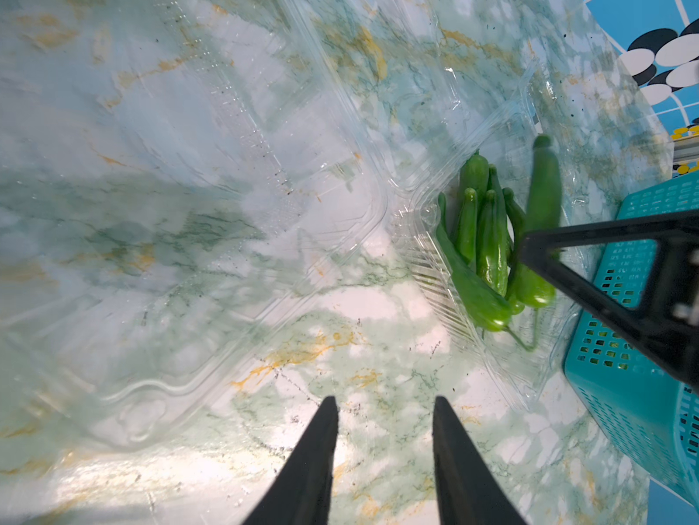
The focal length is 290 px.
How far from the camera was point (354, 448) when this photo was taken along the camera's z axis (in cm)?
20.3

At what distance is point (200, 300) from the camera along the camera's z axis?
0.522 ft

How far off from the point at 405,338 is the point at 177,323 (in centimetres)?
14.4

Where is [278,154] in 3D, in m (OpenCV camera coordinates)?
(-0.040, -0.059, 0.172)

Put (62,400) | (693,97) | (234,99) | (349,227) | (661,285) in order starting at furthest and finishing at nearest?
(693,97) > (349,227) > (234,99) > (62,400) > (661,285)

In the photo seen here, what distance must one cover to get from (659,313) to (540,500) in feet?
0.99

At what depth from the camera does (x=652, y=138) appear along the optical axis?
44.5 cm

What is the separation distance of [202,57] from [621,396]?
40.4 centimetres

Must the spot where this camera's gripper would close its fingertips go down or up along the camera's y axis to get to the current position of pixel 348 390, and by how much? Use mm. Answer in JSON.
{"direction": "down", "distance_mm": 33}

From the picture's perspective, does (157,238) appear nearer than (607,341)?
Yes

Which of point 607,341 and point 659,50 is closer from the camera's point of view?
point 607,341

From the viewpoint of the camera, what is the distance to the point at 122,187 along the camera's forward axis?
14.3 centimetres

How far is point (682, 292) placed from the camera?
0.10 meters

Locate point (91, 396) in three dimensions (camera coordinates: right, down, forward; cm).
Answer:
(-11.1, 5.4, 14.3)

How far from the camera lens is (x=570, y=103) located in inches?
12.47

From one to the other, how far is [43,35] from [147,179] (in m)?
0.06

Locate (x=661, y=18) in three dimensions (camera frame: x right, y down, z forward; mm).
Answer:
(415, -304, 332)

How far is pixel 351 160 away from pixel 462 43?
15.1 centimetres

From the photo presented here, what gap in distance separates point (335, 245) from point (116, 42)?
13.7cm

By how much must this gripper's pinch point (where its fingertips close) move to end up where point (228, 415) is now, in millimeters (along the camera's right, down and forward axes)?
(-73, 30, 71)

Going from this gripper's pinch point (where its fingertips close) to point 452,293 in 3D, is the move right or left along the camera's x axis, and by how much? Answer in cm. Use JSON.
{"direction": "right", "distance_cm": 7.3}

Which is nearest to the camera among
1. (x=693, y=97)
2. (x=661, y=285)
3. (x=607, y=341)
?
(x=661, y=285)

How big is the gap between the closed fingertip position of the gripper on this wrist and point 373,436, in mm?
130

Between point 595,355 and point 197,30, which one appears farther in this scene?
point 595,355

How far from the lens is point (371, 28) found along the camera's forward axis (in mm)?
195

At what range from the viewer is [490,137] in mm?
253

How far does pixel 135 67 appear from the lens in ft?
0.47
